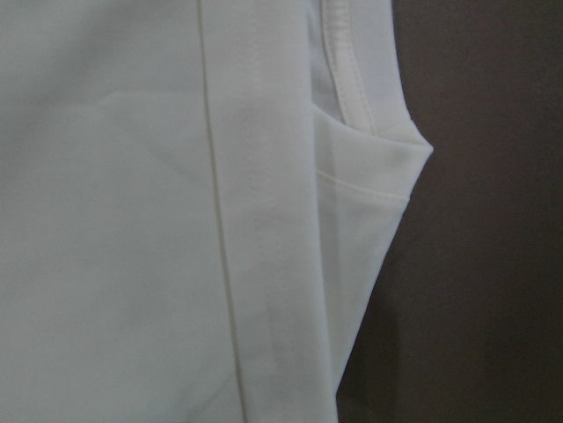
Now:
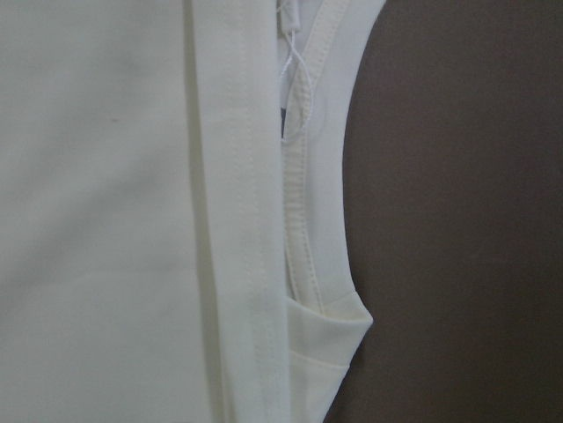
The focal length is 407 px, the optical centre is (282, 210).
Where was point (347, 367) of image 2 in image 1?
[408, 198]
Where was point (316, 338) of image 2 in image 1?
[371, 166]
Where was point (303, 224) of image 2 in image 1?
[351, 44]
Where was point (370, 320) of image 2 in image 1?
[430, 148]
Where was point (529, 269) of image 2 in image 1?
out of view
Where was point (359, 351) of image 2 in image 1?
[417, 185]
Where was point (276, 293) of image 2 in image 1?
[325, 116]
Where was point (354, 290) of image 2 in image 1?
[410, 118]
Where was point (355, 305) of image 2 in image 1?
[411, 133]
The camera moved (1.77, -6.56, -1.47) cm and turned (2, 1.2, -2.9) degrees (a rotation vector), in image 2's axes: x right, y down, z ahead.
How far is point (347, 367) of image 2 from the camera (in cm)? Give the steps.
In image 1: (408, 198)
Lens distortion: small
Without the rotation = (408, 198) rotated by (-2, -1.2, 2.9) degrees = (399, 218)
Disparity in y = 218 - 367 = -149 px
Pixels from centre = 218 - 210 = 8 px
Depth = (focal length * move down - pixels from centre * move ahead) / disparity = (407 * (-6.56) - 8 * (-1.47)) / (-149) = (-2669.92 - (-11.76)) / (-149) = -2658.16 / (-149) = 17.8 cm
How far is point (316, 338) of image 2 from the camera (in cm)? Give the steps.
In image 1: (371, 166)
Lens distortion: small
Without the rotation = (371, 166) rotated by (-2, -1.2, 2.9) degrees = (364, 185)
Disparity in y = 185 - 338 = -153 px
Pixels from centre = 185 - 210 = -25 px
Depth = (focal length * move down - pixels from centre * move ahead) / disparity = (407 * (-6.56) - (-25) * (-1.47)) / (-153) = (-2669.92 - 36.75) / (-153) = -2706.67 / (-153) = 17.7 cm
